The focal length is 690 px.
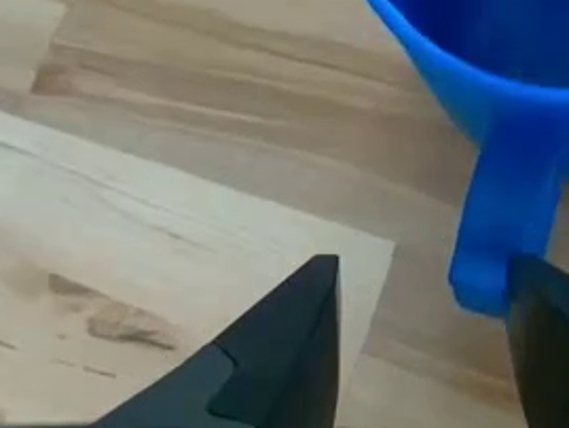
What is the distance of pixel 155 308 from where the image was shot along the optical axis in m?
0.220

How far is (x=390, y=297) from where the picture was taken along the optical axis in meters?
0.194

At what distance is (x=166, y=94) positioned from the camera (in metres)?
0.233

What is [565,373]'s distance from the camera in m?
0.080

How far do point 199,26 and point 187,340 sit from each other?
4.03 inches

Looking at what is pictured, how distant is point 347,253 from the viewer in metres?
0.201

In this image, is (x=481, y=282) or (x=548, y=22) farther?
(x=548, y=22)

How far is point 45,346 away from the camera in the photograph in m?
0.232

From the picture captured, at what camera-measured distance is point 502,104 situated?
102mm

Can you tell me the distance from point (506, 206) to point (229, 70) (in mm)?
130

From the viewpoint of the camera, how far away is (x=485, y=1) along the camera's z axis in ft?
0.596

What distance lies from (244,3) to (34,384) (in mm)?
139

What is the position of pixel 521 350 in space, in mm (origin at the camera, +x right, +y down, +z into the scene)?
(34, 19, 96)

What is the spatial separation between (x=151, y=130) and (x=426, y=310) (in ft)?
0.353

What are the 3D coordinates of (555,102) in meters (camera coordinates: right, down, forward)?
(0.039, -0.016, 0.095)

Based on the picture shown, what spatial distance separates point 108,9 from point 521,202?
7.13 inches

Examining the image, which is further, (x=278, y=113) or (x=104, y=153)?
(x=104, y=153)

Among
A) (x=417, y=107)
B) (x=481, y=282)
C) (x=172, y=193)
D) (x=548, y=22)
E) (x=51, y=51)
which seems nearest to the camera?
(x=481, y=282)

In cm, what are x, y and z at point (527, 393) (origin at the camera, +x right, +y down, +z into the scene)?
(3.4, 2.5, 9.4)

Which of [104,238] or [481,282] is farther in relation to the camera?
[104,238]

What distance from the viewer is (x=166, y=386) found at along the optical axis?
0.226ft

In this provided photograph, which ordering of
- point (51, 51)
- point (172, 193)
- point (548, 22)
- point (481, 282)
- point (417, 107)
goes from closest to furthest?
point (481, 282), point (548, 22), point (417, 107), point (172, 193), point (51, 51)
